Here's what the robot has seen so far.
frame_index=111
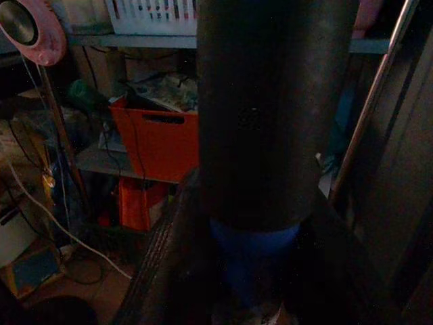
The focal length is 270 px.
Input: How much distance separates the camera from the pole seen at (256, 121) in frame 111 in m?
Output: 0.054 m.
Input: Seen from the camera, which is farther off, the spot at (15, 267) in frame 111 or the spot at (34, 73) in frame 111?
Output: The spot at (15, 267) in frame 111.
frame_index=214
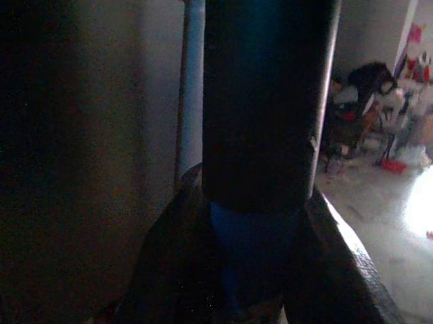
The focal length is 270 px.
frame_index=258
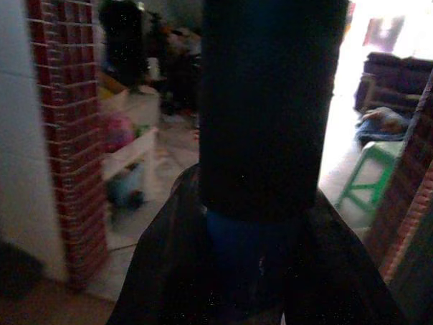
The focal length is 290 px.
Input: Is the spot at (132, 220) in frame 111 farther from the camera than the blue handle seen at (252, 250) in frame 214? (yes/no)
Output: Yes.
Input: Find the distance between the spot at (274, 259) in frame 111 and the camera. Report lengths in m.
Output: 0.062 m.
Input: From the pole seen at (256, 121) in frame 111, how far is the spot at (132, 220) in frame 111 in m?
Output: 0.864 m.
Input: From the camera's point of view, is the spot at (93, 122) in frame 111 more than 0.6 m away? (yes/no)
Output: Yes.
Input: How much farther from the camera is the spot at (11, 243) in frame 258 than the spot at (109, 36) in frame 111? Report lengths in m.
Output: 0.383 m.
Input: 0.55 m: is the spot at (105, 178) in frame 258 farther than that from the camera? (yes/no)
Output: Yes.
